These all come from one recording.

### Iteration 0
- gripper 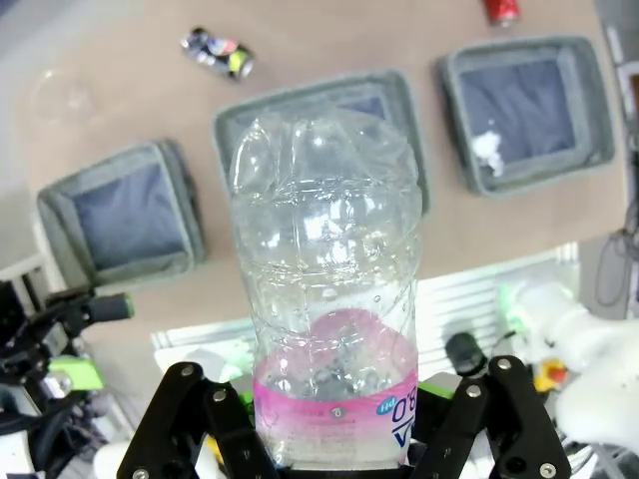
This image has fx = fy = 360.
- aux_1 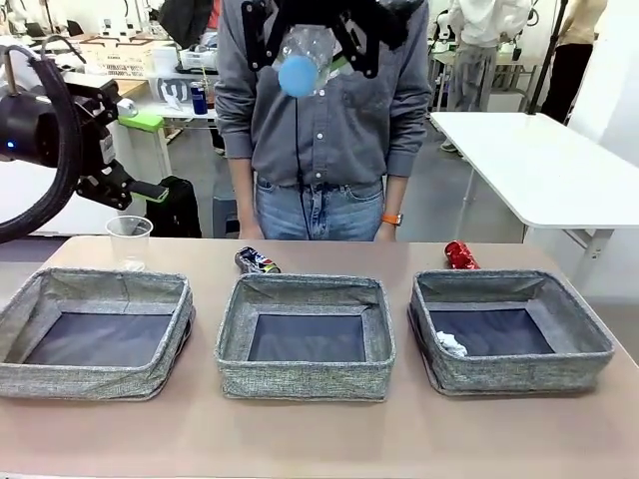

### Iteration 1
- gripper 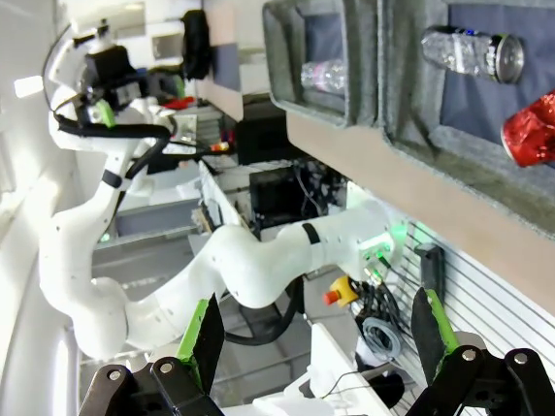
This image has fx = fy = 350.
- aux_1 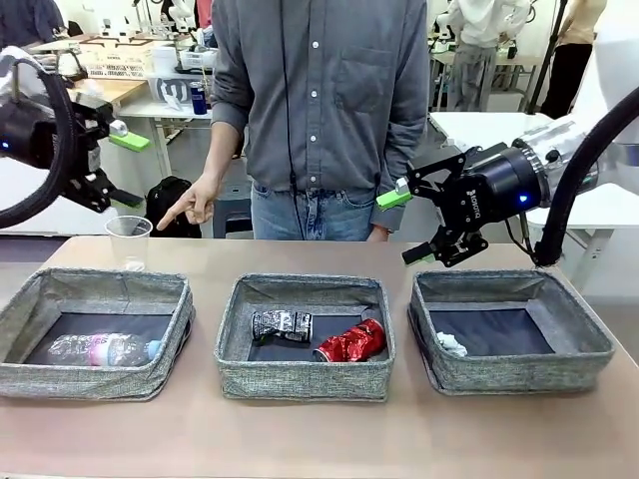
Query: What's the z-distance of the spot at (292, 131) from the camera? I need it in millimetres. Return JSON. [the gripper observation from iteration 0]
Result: {"result_mm": 99}
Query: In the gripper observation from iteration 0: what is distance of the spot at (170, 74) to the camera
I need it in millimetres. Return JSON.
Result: {"result_mm": 537}
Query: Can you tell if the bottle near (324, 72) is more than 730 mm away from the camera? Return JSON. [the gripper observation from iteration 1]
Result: {"result": false}
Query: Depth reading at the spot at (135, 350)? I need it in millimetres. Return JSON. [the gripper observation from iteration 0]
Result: {"result_mm": 1757}
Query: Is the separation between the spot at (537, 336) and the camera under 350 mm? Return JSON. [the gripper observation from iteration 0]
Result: {"result": false}
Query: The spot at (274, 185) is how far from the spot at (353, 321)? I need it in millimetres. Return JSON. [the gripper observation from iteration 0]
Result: {"result_mm": 42}
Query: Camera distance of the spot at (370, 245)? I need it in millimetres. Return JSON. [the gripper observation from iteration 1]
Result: {"result_mm": 777}
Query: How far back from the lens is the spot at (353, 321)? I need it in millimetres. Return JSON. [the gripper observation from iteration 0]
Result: {"result_mm": 96}
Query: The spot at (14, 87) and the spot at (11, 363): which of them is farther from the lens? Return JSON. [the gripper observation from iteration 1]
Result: {"result": "spot at (14, 87)"}
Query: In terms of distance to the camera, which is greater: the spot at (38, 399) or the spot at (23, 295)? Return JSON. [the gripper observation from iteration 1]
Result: {"result": "spot at (23, 295)"}
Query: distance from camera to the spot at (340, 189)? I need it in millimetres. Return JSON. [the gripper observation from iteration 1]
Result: {"result_mm": 2521}
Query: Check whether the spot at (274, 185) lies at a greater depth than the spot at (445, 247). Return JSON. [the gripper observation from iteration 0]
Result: {"result": false}
